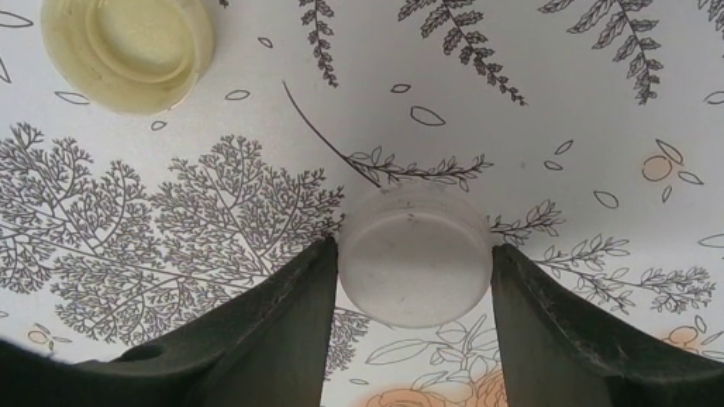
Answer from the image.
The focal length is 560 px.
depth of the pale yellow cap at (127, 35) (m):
0.119
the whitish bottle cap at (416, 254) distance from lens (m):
0.135
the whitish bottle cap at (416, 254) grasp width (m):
0.038
